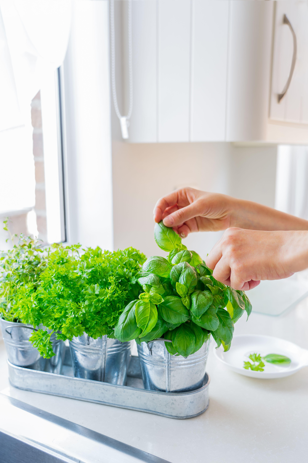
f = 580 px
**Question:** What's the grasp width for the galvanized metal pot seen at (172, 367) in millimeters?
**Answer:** 104

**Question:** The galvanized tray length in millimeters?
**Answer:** 334

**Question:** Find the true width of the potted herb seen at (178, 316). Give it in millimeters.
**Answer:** 235

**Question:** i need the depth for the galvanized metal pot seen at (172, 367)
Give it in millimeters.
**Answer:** 914

